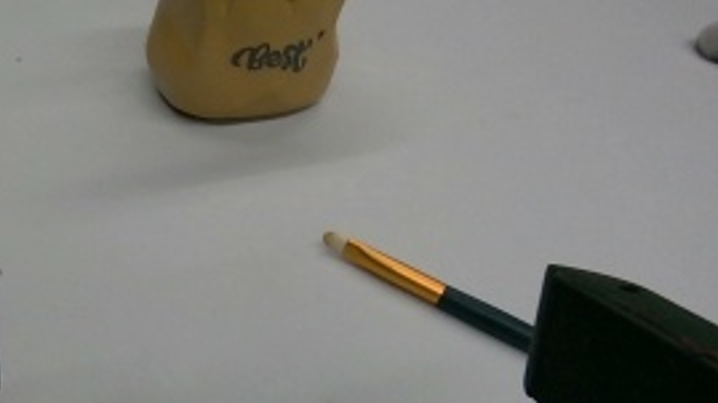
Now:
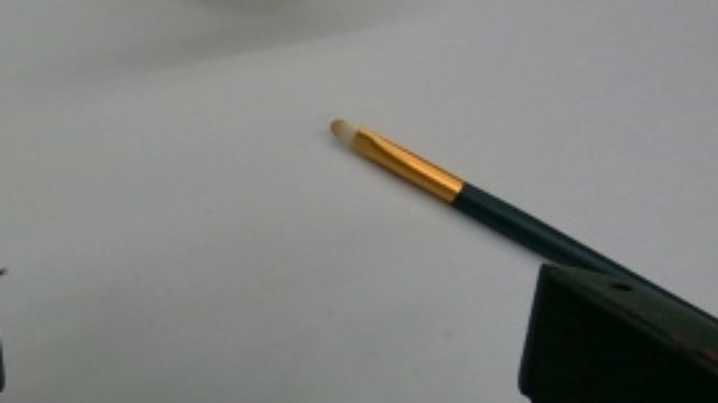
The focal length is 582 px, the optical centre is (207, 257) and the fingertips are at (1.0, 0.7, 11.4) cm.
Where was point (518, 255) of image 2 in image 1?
[502, 351]
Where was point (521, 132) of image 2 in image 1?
[496, 242]
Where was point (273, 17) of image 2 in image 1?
[269, 147]
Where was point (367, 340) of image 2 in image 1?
out of view
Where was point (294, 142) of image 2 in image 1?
[289, 253]
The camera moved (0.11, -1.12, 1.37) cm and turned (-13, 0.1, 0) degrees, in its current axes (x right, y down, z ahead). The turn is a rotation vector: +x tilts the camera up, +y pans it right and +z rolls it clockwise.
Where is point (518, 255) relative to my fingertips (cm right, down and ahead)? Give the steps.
Match in image 1: (502, 351)
Lens distortion: small
Corrected for the turn = (502, 351) rotated by (13, -0.1, 0) degrees = (498, 218)
Disparity in y = 218 - 255 = -37 px
Pixels from centre = 218 - 257 = -39 px
Depth = (focal length * move down - pixels from centre * move ahead) / disparity = (582 * (-1.12) - (-39) * 1.37) / (-37) = (-651.84 - (-53.43)) / (-37) = -598.41 / (-37) = 16.2 cm
Right of the camera = (x - centre x) * depth / focal length = (518 - 207) * 16.2 / 582 = 8.7 cm
Down from the camera = (y - centre y) * depth / focal length = (255 - 257) * 16.2 / 582 = -0.1 cm
From the fingertips = (right, down, depth) - fingertips = (8.7, -0.1, 16.2) - (1.0, 0.7, 11.4) = (7.7, -0.8, 4.8) cm
Between the fingers? no
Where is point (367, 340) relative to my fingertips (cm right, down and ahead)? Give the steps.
Match in image 1: out of view, so can't triangulate
Depth ≈ 15.1 cm
Right of the camera = (x - centre x) * depth / focal length = (367 - 207) * 15.1 / 582 = 4.2 cm
Down from the camera = (y - centre y) * depth / focal length = (340 - 257) * 15.1 / 582 = 2.2 cm
From the fingertips = (right, down, depth) - fingertips = (4.2, 2.2, 15.1) - (1.0, 0.7, 11.4) = (3.2, 1.5, 3.7) cm
Between the fingers? no
